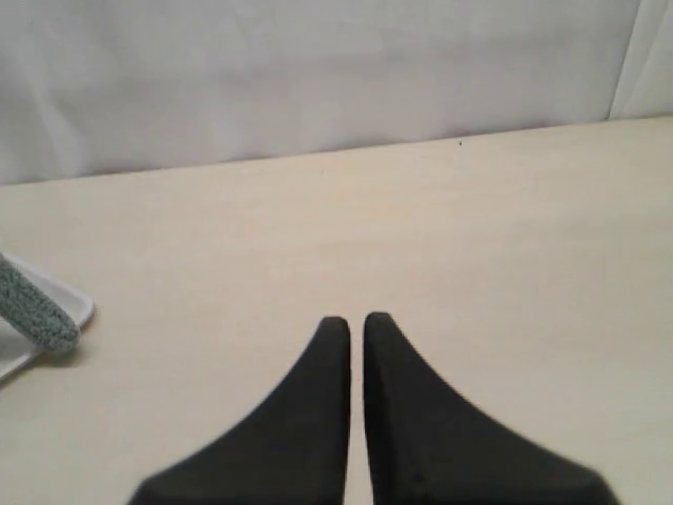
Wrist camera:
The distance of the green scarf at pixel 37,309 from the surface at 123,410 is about 0.107 meters.
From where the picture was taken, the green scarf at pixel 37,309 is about 0.391 meters away.
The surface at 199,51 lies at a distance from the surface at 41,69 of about 0.200 meters.
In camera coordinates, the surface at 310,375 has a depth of 0.088 meters.
